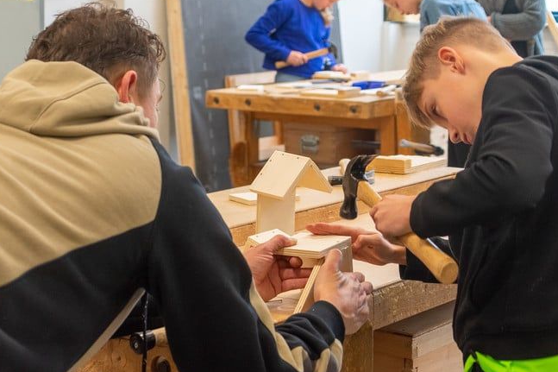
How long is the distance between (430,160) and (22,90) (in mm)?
2191

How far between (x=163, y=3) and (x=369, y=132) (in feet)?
6.77

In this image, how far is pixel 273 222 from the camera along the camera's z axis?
2.46m

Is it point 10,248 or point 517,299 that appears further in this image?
point 517,299

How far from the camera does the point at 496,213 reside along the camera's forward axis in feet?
5.69

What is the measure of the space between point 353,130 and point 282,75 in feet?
3.23

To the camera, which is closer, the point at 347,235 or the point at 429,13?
the point at 347,235

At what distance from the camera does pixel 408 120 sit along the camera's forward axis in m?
5.61

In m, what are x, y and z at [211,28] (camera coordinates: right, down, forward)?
(-0.55, -1.30, 7.58)

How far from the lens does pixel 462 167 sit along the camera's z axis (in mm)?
4536

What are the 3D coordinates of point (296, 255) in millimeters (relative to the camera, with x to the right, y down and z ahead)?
(39, 155, 2065)

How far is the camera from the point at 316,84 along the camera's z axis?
6435 millimetres

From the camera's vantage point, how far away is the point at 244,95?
6.16 metres

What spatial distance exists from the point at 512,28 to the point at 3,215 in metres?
4.86

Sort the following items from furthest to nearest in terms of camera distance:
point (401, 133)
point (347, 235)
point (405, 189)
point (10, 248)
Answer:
1. point (401, 133)
2. point (405, 189)
3. point (347, 235)
4. point (10, 248)

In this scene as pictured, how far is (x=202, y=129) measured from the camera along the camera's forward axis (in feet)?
24.6

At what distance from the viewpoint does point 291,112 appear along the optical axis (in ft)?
19.2

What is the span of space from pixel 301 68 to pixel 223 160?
1106 millimetres

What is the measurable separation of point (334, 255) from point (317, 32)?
5312mm

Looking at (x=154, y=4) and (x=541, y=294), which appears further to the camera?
(x=154, y=4)

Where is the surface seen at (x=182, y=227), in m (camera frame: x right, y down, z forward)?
(-0.15, 0.07, 1.46)

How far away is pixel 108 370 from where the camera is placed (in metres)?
2.09

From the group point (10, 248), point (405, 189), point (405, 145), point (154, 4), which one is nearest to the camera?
point (10, 248)
